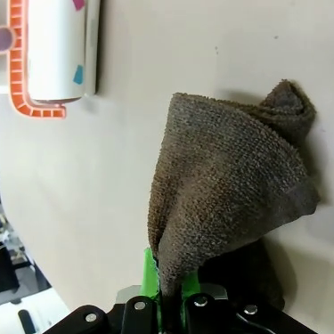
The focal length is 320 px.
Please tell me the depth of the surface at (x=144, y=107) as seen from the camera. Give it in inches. ~8.8 inches.
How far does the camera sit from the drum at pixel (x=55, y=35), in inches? ~8.7 inches.
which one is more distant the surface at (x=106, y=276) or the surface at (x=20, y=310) The surface at (x=20, y=310).
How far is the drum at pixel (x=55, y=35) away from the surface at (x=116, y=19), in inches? ~1.9 inches.
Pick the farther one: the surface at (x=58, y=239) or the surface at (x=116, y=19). The surface at (x=58, y=239).
